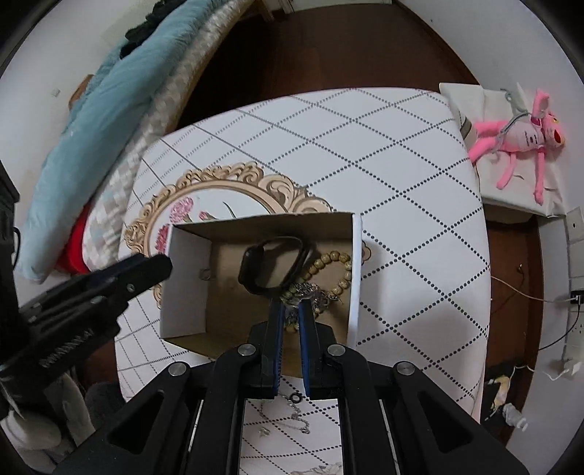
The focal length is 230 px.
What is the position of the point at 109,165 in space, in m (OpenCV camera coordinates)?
(-0.422, -0.194, 0.372)

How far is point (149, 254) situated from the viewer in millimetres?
311

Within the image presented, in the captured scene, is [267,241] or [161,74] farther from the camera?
[161,74]

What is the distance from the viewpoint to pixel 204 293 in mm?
253

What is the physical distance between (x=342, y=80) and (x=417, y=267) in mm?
986

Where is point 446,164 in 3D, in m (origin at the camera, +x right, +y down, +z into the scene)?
(0.177, -0.095, 0.198)

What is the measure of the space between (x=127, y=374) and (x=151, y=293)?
7.47 inches

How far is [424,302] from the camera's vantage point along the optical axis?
0.606ft

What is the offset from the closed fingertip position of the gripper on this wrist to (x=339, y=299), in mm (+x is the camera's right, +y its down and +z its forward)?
(46, 12, 80)

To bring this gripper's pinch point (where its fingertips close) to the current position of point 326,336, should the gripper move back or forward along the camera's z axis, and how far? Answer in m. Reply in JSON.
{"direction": "back", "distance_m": 0.040}

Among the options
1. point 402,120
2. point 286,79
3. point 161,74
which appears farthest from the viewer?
point 286,79

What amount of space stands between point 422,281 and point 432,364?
0.086m

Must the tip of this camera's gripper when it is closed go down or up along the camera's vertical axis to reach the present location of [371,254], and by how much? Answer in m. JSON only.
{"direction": "up", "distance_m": 0.031}

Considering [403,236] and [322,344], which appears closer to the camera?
[322,344]

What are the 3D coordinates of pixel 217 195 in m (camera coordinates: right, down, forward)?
(-0.096, -0.071, 0.284)

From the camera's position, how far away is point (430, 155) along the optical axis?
206mm

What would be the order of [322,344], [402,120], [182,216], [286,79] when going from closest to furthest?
1. [322,344]
2. [402,120]
3. [182,216]
4. [286,79]

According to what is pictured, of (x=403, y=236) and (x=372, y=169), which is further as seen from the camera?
(x=372, y=169)

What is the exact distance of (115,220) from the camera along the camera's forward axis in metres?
0.380

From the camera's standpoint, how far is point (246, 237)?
231 mm

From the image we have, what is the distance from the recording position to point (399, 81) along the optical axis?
706 millimetres

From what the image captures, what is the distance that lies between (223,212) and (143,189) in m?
0.219

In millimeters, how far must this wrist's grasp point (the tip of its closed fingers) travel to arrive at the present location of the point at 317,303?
86

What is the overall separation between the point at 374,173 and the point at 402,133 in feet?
0.235

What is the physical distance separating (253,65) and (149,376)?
57.87 inches

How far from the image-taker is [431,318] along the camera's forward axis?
0.179 meters

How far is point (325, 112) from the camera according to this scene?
0.847 feet
